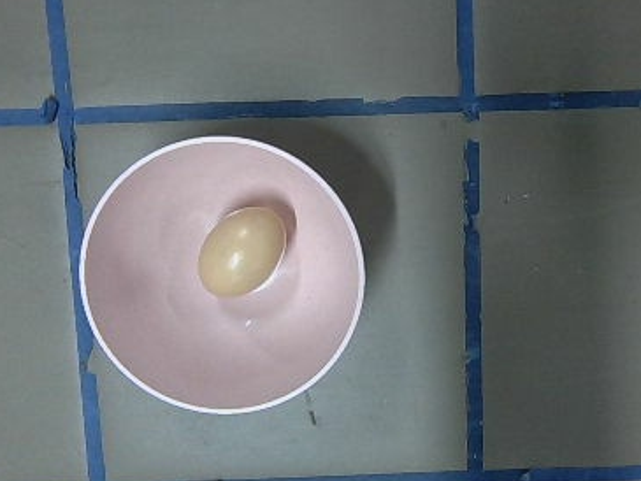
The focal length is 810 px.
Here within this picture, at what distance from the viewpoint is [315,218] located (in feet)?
1.61

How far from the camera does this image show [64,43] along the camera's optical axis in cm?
49.1

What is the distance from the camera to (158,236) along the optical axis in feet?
1.61

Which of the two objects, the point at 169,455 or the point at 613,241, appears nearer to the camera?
the point at 613,241

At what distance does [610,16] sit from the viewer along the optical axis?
460 mm

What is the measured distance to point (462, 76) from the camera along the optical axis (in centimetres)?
47.4

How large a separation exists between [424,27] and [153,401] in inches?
11.23

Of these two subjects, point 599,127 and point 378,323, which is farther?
point 378,323

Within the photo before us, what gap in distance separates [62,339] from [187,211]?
117 mm

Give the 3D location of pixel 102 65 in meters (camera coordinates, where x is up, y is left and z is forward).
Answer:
(0.103, 0.127, 0.492)

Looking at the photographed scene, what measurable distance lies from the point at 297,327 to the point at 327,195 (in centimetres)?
8.7

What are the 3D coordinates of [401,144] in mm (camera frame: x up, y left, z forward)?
(58, -48, 485)

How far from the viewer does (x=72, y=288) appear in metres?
0.52

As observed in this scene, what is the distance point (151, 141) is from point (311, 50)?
0.362 ft

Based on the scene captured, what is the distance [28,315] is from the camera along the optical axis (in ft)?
1.72

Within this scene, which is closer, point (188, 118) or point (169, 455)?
point (188, 118)

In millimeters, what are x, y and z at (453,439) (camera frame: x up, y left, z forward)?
(-127, -85, 517)

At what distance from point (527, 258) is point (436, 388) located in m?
0.10

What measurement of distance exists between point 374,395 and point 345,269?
3.52 inches

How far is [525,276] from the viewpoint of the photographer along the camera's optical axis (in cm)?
49.3

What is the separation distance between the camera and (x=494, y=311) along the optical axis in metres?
0.50
